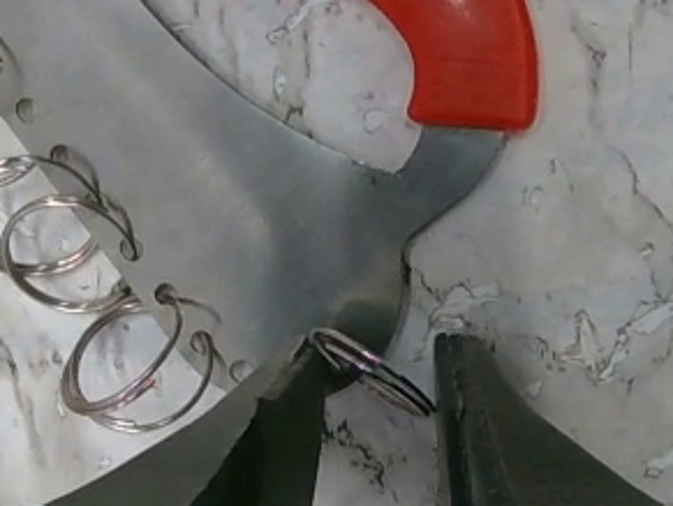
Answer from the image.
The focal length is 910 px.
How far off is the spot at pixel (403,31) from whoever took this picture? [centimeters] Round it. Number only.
14

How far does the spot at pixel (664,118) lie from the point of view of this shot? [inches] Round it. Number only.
5

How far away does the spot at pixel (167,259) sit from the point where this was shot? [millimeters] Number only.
162

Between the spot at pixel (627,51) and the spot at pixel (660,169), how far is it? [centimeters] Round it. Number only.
2

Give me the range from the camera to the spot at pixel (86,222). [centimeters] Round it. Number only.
17

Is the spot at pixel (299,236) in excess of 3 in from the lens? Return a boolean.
True

